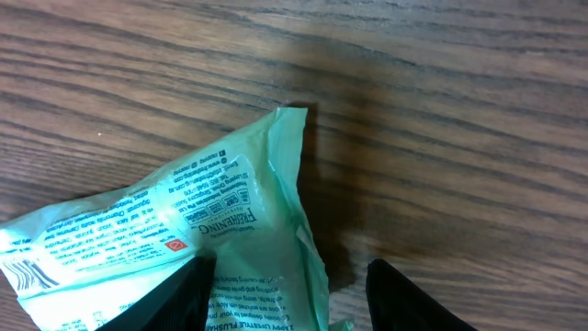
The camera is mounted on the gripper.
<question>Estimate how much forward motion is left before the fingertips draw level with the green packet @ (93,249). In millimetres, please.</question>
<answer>8 mm.</answer>
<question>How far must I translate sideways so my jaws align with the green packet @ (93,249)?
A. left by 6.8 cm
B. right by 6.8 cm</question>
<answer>A. left by 6.8 cm</answer>
